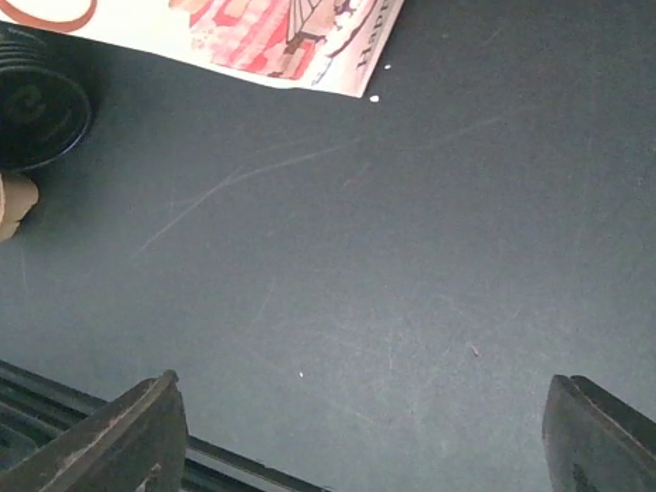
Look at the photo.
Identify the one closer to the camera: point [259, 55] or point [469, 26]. Point [259, 55] is nearer.
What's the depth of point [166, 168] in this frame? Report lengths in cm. Somewhere near 36.2 centimeters.
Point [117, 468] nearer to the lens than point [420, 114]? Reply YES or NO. YES
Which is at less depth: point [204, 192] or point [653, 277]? Point [653, 277] is closer to the camera.
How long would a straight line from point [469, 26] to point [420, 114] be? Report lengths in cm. Approximately 4.8 centimeters.
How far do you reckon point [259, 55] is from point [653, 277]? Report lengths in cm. That's roughly 18.6 centimeters.
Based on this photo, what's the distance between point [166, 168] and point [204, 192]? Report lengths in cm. I get 3.5 centimeters.
